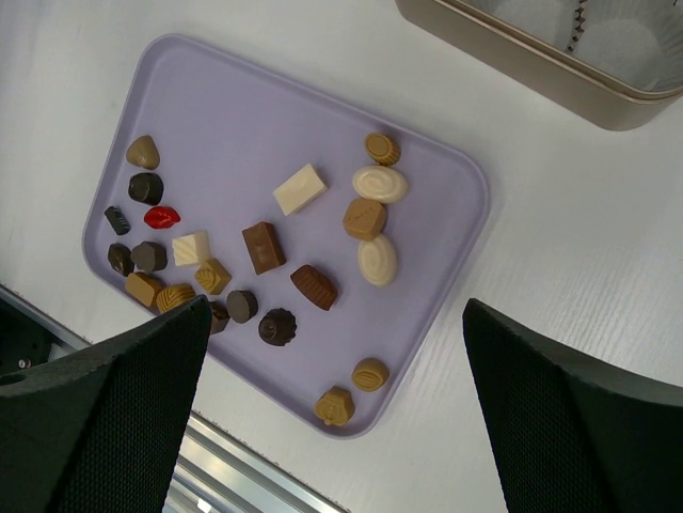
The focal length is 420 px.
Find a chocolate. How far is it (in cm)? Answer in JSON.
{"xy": [279, 325], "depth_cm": 30.9}
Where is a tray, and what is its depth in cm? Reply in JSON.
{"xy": [233, 127], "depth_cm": 33.2}
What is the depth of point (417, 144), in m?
0.284
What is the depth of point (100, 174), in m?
0.384
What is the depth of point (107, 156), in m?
0.380
